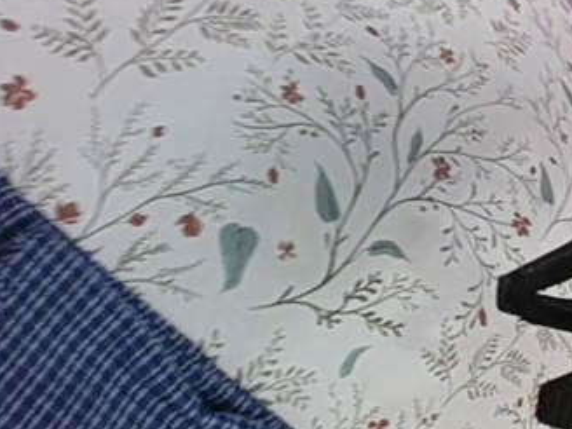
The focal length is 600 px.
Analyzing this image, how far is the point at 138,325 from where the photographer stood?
0.22 metres

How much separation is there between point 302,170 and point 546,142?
225 millimetres

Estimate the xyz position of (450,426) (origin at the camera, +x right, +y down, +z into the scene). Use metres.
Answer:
(0.090, 0.116, 0.303)

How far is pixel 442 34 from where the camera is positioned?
396mm

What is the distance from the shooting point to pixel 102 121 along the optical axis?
0.26 m

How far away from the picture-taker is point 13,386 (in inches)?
7.41

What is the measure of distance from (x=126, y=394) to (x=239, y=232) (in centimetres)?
9.7

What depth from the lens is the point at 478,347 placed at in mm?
329

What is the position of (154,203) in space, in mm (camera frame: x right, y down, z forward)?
(-59, -5, 262)

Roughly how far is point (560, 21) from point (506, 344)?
0.33 meters

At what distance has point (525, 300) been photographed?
219mm

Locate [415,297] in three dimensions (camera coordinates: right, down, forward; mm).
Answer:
(71, 45, 317)

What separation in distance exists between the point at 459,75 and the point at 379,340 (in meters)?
0.20

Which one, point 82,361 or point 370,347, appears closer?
point 82,361

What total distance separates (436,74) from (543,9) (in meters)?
0.19

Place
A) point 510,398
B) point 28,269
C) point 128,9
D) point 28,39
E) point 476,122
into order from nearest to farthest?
point 28,269
point 28,39
point 128,9
point 510,398
point 476,122

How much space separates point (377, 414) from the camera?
0.935 feet

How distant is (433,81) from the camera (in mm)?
376

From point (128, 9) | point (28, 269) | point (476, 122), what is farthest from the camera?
point (476, 122)

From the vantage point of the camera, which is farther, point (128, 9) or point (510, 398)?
point (510, 398)

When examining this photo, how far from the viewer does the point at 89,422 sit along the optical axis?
20.0cm

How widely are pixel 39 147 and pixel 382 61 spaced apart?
0.21 metres
